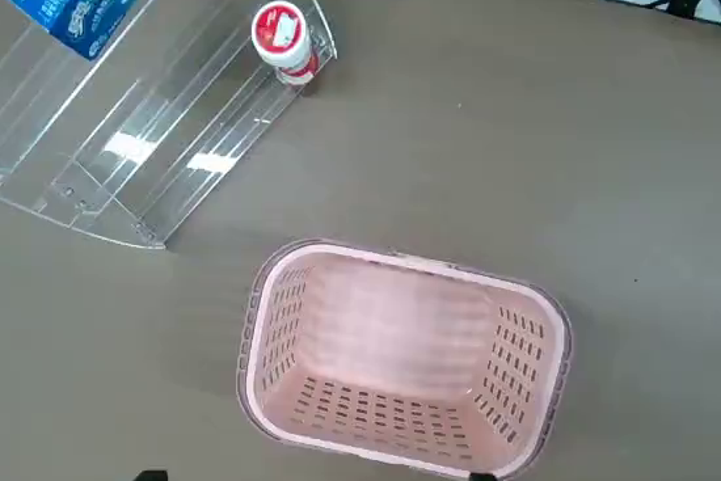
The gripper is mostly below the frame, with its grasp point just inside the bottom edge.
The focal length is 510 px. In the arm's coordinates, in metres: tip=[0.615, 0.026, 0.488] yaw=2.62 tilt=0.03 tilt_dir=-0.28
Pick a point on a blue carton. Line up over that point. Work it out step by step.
Blue carton: at (71, 13)
Where the gripper would land: (357, 304)
Gap right in the image ≈ -0.202 m
Gap up in the image ≈ 0.243 m
Image right, in the arm's axes = (cos(yaw), sin(yaw)) = (cos(2.62), sin(2.62)) = (-0.867, 0.498)
Image up, in the arm's axes = (-sin(yaw), cos(yaw)) = (-0.498, -0.867)
Move = gap right · image right + gap up · image up = -0.202 · (-0.867, 0.498) + 0.243 · (-0.498, -0.867) = (0.054, -0.311) m
Goal = tip + move = (0.615, 0.026) + (0.054, -0.311) = (0.669, -0.285) m
Length of the move = √(0.054² + (-0.311)²) = 0.316 m
Already lined up (within 0.02 m)? 0.316 ≥ 0.02, so no
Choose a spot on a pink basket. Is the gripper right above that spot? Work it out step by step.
Pink basket: at (399, 262)
Where the gripper would land: (357, 304)
Gap right in the image ≈ 0.042 m
Gap up in the image ≈ 0.056 m
Image right, in the arm's axes = (cos(yaw), sin(yaw)) = (cos(2.62), sin(2.62)) = (-0.867, 0.498)
Image up, in the arm's axes = (-sin(yaw), cos(yaw)) = (-0.498, -0.867)
Move = gap right · image right + gap up · image up = 0.042 · (-0.867, 0.498) + 0.056 · (-0.498, -0.867) = (-0.064, -0.028) m
Goal = tip + move = (0.615, 0.026) + (-0.064, -0.028) = (0.551, -0.002) m
Length of the move = √((-0.064)² + (-0.028)²) = 0.070 m
Lined up (within 0.02 m)? 0.070 ≥ 0.02, so no
